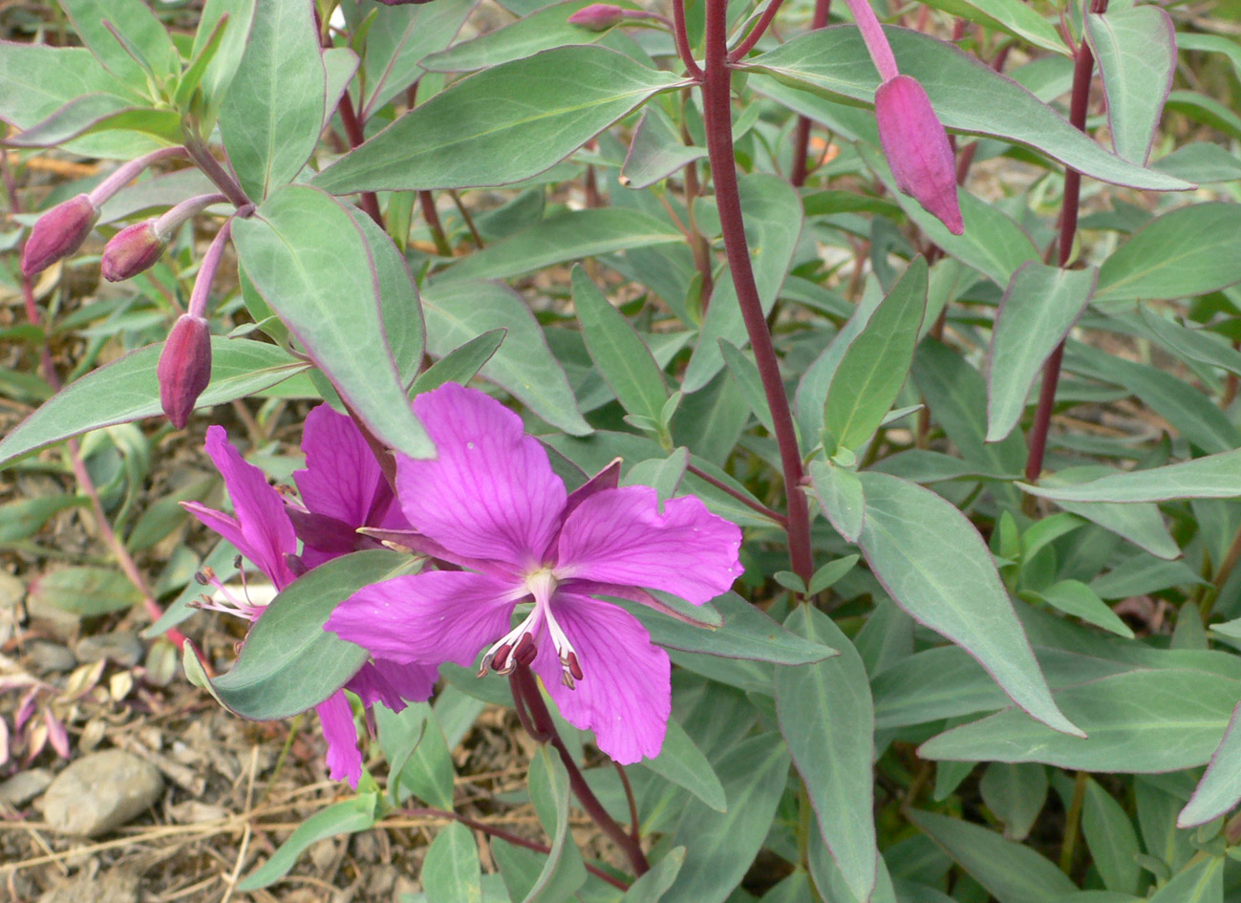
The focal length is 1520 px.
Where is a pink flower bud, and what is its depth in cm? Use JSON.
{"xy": [918, 149], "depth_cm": 17.6}
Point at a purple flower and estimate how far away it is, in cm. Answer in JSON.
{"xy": [543, 569], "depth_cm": 19.9}
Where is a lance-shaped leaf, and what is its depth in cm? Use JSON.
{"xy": [951, 97], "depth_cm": 19.3}
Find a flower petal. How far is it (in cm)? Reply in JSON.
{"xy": [428, 617], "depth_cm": 19.0}
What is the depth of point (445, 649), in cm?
19.7
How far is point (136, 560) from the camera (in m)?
0.394
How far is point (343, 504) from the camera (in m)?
0.211
